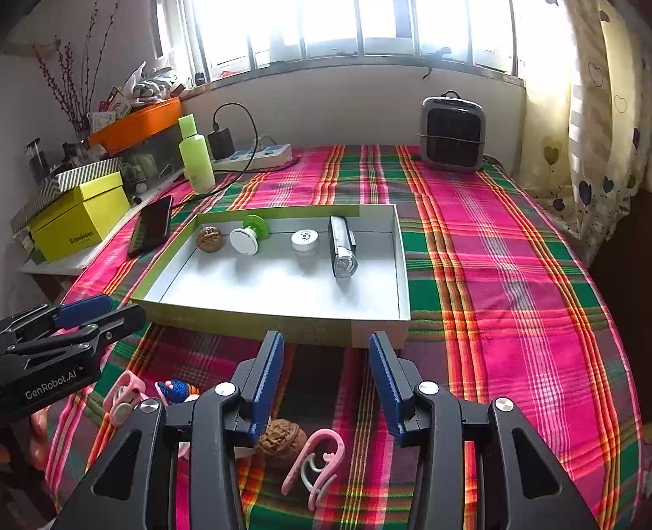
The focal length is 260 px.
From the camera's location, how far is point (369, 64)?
0.485 meters

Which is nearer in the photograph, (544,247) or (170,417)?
(170,417)

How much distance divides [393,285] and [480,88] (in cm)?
61.4

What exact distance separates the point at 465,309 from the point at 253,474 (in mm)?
202

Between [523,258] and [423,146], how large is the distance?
0.270m

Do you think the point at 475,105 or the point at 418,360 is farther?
the point at 475,105

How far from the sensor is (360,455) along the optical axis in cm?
12.6

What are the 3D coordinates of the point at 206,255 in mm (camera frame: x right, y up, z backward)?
(-142, 13, -288)

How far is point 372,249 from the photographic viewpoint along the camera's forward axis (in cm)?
26.4

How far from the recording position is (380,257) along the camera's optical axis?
0.825 ft

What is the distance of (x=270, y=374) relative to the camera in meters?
0.092

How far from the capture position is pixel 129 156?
497mm

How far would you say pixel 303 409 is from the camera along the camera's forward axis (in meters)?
0.153

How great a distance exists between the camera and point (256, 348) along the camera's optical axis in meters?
0.192

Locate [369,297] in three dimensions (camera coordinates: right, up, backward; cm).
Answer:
(3.7, -2.8, -21.6)

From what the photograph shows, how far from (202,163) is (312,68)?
36.8 cm

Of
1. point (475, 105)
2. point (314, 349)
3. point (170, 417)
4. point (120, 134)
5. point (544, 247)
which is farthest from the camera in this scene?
point (120, 134)

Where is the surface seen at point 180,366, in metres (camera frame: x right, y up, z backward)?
(-0.121, -0.084, -0.182)

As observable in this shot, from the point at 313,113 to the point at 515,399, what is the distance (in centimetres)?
67.9

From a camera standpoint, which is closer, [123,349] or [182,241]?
[123,349]

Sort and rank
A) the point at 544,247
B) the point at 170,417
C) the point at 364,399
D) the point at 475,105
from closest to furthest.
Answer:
1. the point at 170,417
2. the point at 364,399
3. the point at 544,247
4. the point at 475,105

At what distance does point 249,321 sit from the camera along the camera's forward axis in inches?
6.99

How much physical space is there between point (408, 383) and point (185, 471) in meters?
0.160
